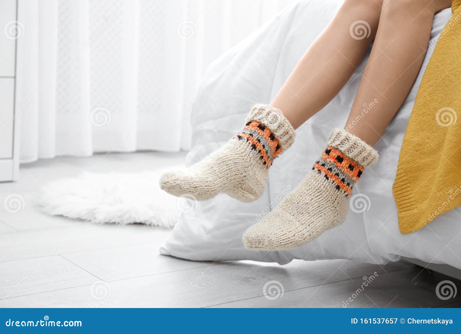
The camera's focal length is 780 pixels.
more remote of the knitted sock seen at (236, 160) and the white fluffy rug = the white fluffy rug
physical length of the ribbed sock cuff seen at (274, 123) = 0.11 metres
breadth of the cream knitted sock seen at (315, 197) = 0.12 metres
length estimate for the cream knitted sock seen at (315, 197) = 0.31 metres
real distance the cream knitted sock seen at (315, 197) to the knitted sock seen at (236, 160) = 0.18 metres
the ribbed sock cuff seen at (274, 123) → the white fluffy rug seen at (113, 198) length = 1.09 metres
